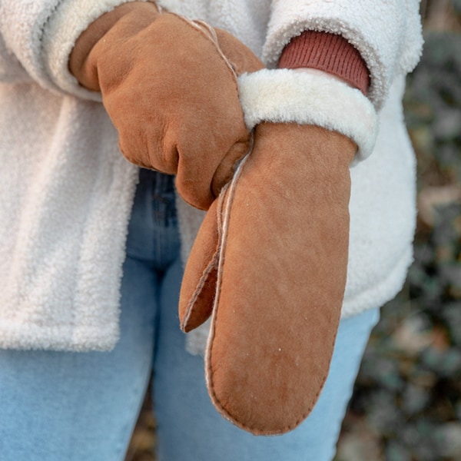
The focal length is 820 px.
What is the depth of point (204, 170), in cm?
62.1
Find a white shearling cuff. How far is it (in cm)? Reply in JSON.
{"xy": [309, 104], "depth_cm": 62.2}
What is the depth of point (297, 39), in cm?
67.0
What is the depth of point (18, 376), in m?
0.771
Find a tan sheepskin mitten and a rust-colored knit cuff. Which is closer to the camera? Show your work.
Tan sheepskin mitten: at (277, 255), depth ≈ 58.8 cm
Rust-colored knit cuff: at (326, 57), depth ≈ 65.0 cm
Compare the depths: 58.8 < 65.0
Closer to the camera: tan sheepskin mitten
